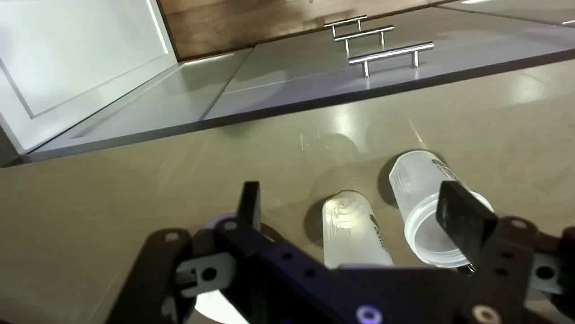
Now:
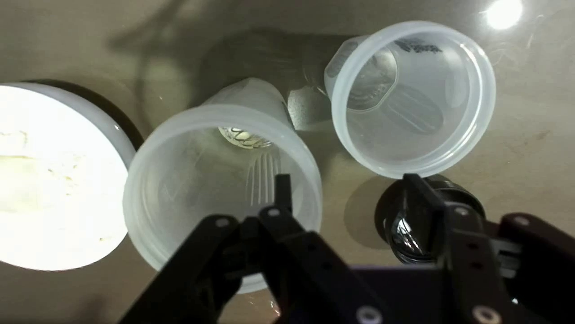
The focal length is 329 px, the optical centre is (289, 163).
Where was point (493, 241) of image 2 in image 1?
on the gripper
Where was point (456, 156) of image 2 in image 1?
hidden
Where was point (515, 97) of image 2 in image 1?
[533, 157]
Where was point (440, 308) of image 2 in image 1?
on the gripper
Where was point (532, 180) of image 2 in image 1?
[563, 203]
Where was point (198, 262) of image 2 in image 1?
on the gripper
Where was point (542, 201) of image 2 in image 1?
out of view
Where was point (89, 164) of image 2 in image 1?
hidden
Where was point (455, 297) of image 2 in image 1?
on the gripper
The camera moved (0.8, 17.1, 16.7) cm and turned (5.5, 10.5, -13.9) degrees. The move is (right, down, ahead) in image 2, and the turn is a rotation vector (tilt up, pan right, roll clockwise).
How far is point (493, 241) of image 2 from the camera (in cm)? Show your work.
Match in image 1: it moves with the camera, so can't triangulate
Depth: about 11.1 cm
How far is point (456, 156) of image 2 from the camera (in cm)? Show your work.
Match in image 1: hidden, so can't triangulate
Depth: about 20.1 cm
